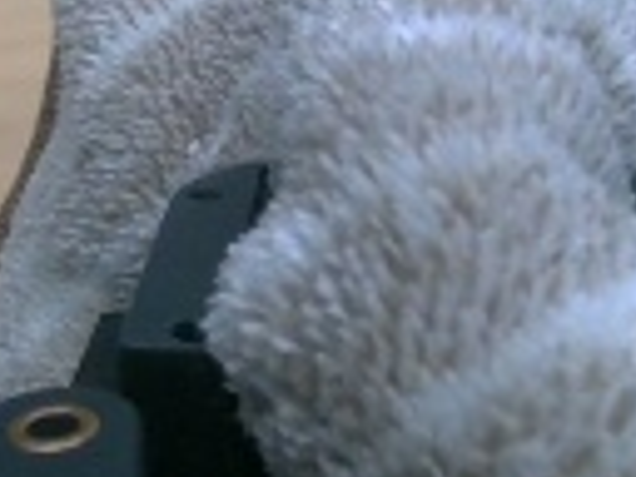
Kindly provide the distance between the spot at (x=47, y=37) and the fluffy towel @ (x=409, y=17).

Approx. 0.245 meters

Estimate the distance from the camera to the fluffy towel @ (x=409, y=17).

Approx. 0.086 meters

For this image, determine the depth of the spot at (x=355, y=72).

Approx. 0.083 meters

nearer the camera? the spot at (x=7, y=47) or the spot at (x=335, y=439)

The spot at (x=335, y=439)

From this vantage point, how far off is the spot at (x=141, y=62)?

Approx. 0.115 meters

